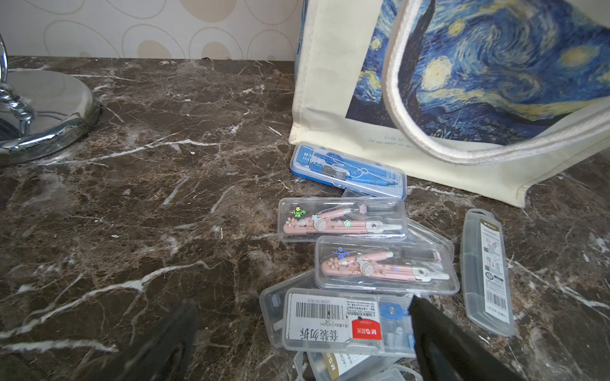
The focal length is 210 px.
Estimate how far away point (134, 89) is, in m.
0.330
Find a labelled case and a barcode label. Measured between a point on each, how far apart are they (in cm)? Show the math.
Labelled case: pixel (310, 217), depth ≈ 23.0 cm
Barcode label: pixel (306, 310), depth ≈ 17.2 cm
Offset in the image plane ≈ 6.3 cm
Depth offset = 23.0 - 17.2 = 5.8 cm
Straight-line distance = √(offset in the image plane² + depth offset²) = √(6.3² + 5.8²) = 8.6 cm
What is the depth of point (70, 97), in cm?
27.9
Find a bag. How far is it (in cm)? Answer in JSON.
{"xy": [503, 69], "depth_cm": 20.8}
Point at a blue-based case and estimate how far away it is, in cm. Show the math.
Location: (329, 167)
Opposite edges: (292, 157), (406, 188)
Apparent size = √((406 - 292)² + (188 - 157)²) = 118 px
Actual size ≈ 15.6 cm
Distance from the camera = focal length × actual size / apparent size = 210 × 15.6 / 118 = 27.8 cm
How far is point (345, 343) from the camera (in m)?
0.164
